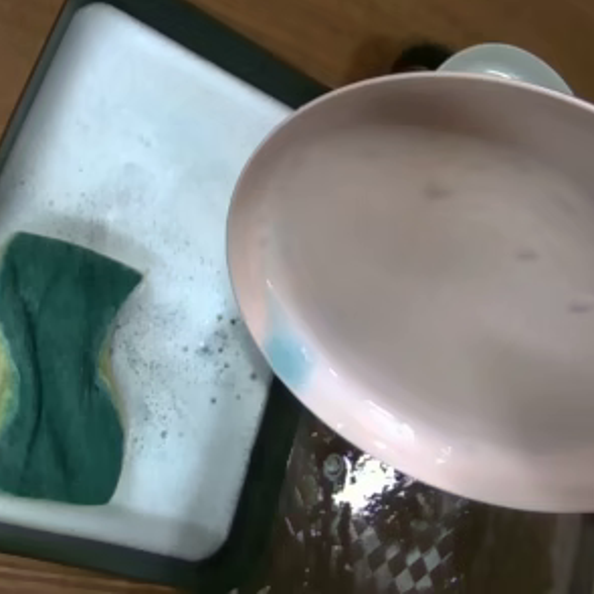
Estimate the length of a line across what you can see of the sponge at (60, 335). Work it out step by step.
Physical span ≈ 11.4 cm
Edges: (34, 497), (75, 245)
Span in the image = √((75 − 34)² + (497 − 245)²) = 255 px
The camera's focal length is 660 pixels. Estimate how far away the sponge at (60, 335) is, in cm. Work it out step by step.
Distance from the camera = focal length × physical span / span in the image = 660 × 11.4 / 255 = 29.5 cm
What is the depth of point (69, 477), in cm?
29.6
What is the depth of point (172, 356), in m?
0.34
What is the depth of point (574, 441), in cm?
24.6
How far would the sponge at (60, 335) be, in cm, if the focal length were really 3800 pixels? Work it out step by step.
Distance from the camera = focal length × physical span / span in the image = 3800 × 11.4 / 255 = 169.9 cm
